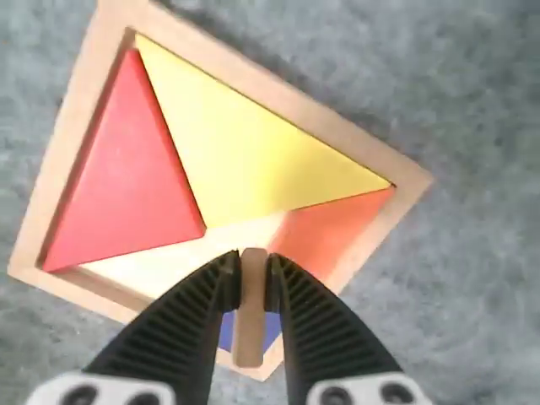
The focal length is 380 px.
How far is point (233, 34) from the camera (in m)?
0.123
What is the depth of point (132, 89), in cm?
12.4
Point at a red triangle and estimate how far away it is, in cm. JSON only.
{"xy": [130, 202], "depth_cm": 14.2}
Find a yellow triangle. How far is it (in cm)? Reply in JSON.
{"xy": [251, 164], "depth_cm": 13.4}
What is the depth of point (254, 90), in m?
0.123
